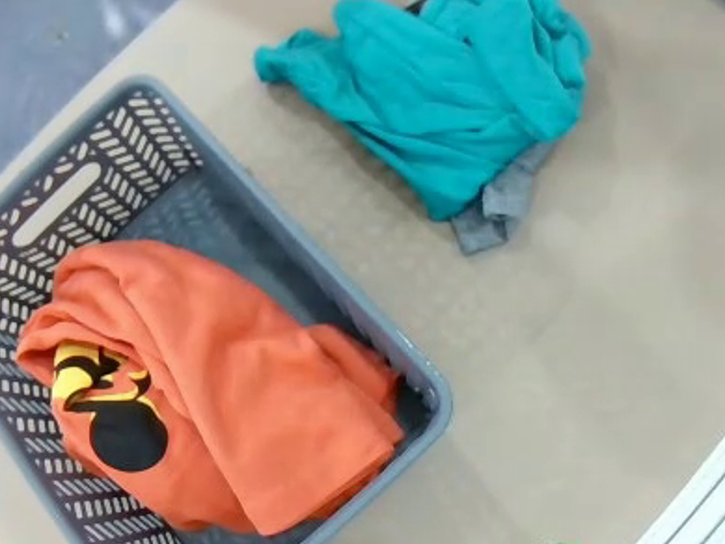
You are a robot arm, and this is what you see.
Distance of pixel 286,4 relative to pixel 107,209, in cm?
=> 24.2 centimetres
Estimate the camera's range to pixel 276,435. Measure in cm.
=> 38.9 centimetres
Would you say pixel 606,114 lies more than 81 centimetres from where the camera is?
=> no
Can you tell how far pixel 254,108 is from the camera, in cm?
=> 54.7 centimetres
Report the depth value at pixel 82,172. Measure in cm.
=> 45.6 centimetres
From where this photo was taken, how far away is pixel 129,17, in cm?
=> 167.0 centimetres
